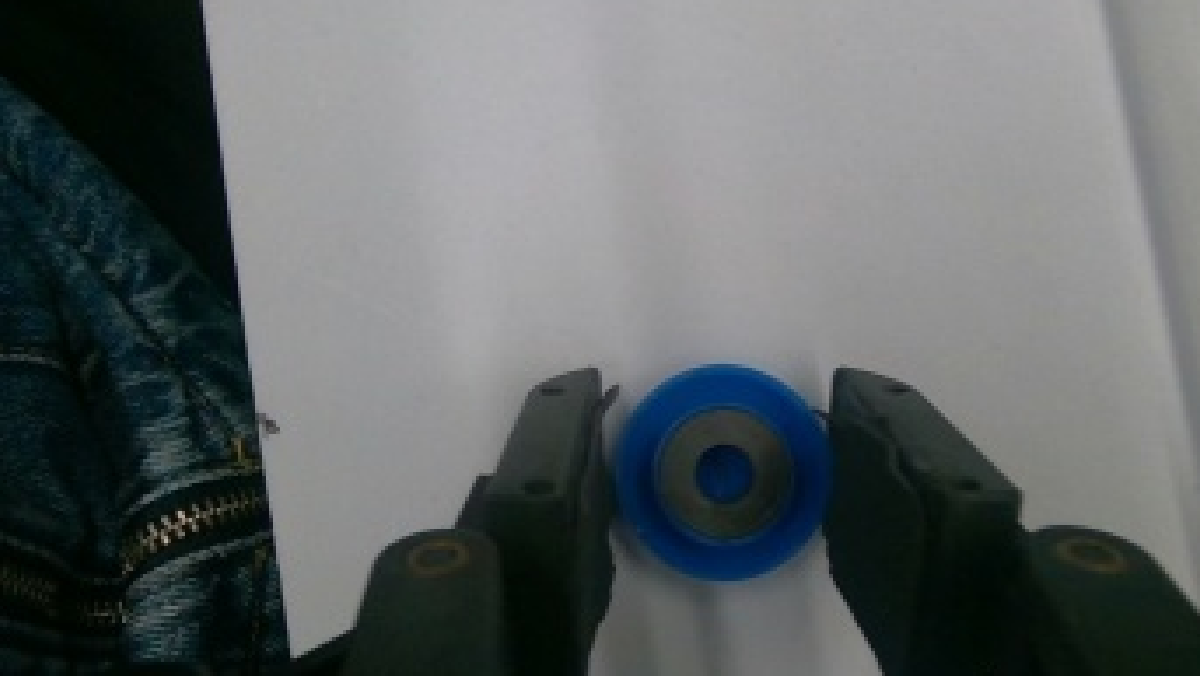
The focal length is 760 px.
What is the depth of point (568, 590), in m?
0.069
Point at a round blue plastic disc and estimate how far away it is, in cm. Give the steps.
Position in the image: (725, 453)
Edge pixels: (649, 396), (800, 547)
Apparent size = sqrt((800 - 649)^2 + (547 - 396)^2) = 214 px
Physical size ≈ 2.8 cm
Distance from the camera = focal length * physical size / apparent size = 760 * 2.8 / 214 = 9.9 cm
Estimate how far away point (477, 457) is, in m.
0.111
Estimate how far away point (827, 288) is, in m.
0.112
